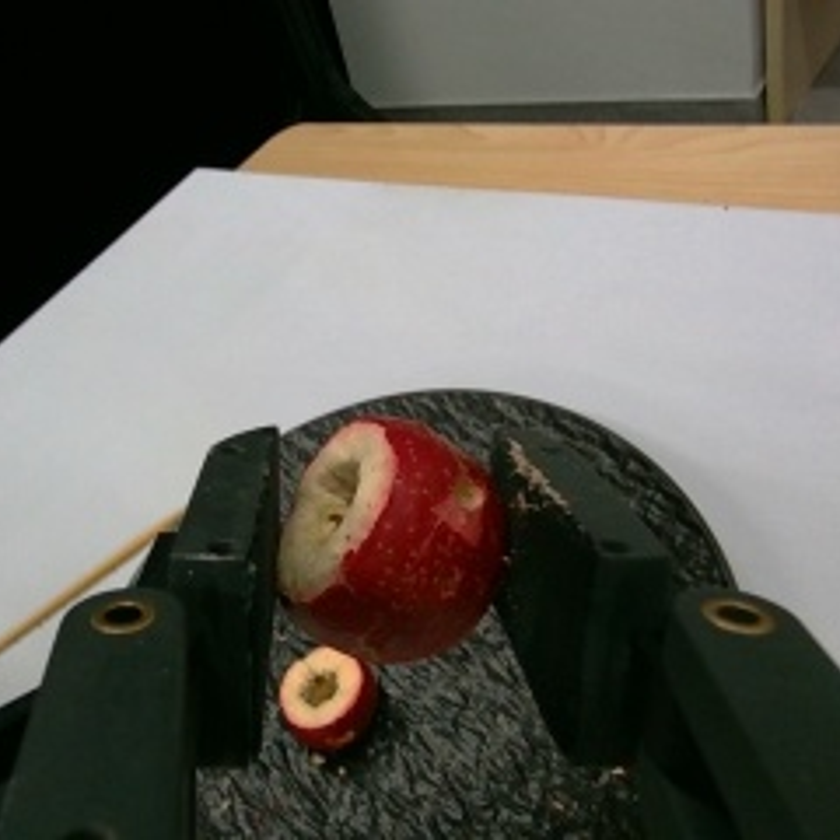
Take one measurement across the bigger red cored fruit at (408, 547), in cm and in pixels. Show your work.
Real span ≈ 2.6 cm
Edge pixels: (294, 507), (495, 578)
Span in pixels = √((495 - 294)² + (578 - 507)²) = 213 px
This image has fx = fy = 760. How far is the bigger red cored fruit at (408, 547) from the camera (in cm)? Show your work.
Depth = focal length × real span / span in pixels = 760 × 2.6 / 213 = 9.3 cm
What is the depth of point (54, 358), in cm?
49.7
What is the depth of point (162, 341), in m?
0.455
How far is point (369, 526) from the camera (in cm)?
8.7
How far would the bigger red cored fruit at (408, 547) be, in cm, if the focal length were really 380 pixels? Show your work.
Depth = focal length × real span / span in pixels = 380 × 2.6 / 213 = 4.6 cm
